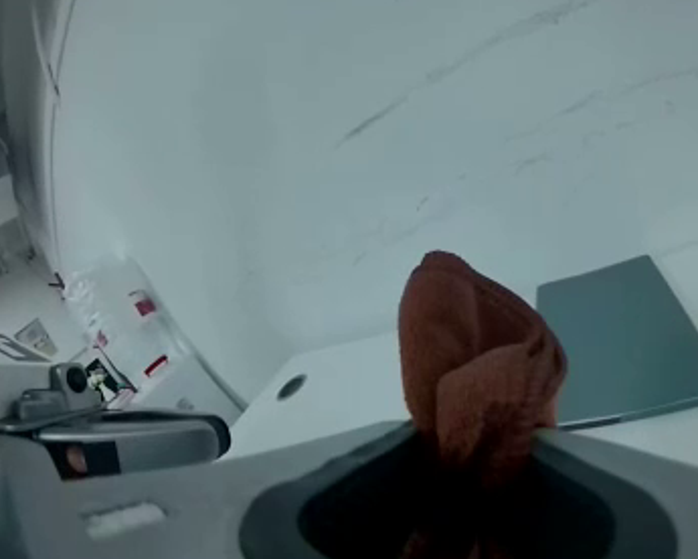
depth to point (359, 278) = 0.557 meters.
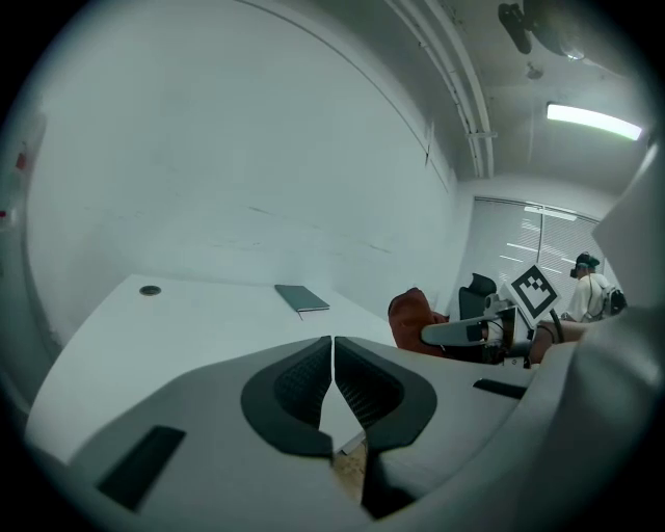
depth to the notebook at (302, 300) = 0.612 meters.
